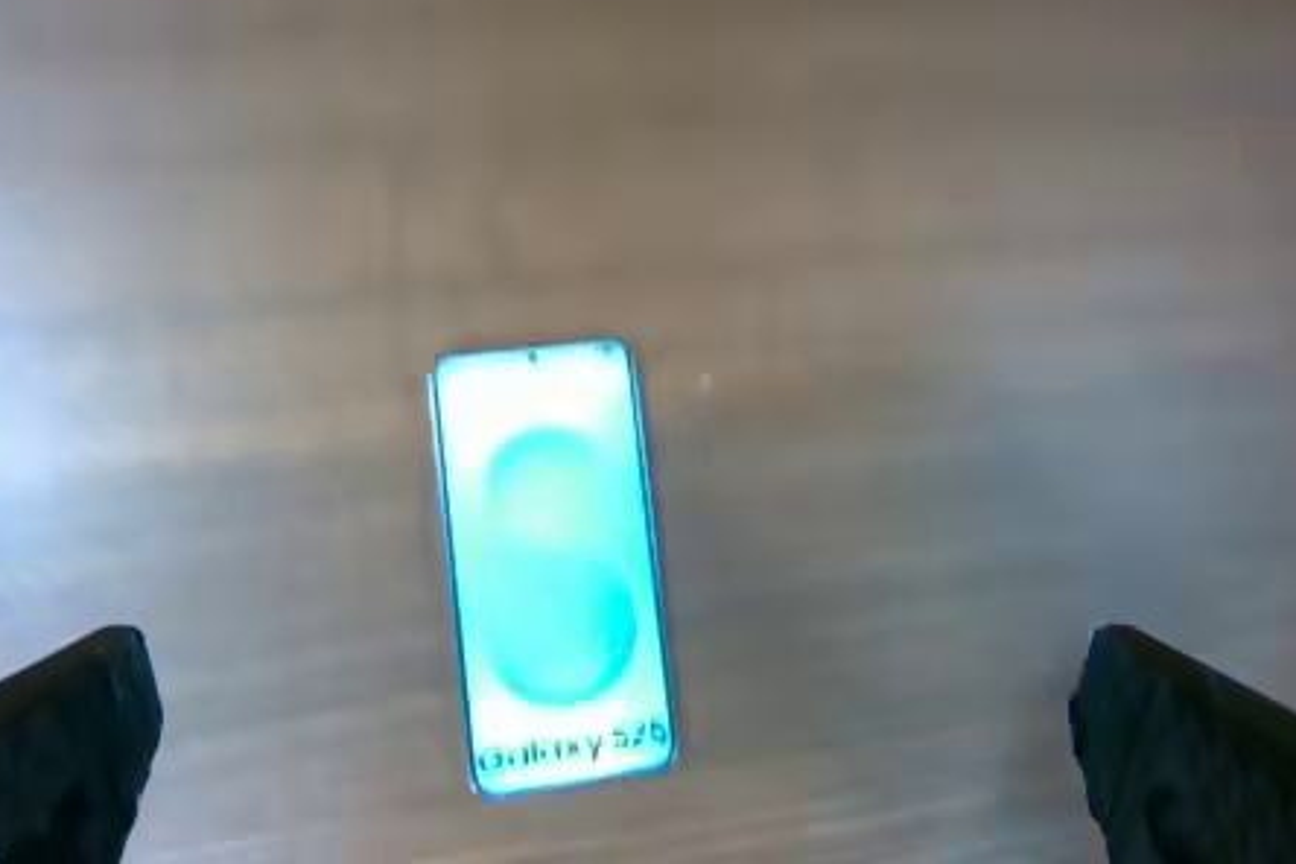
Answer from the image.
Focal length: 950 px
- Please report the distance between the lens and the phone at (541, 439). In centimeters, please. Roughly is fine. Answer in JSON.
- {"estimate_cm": 34}
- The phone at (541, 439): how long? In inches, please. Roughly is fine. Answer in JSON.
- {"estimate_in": 6}
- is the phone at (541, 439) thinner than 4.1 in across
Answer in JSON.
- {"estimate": true}
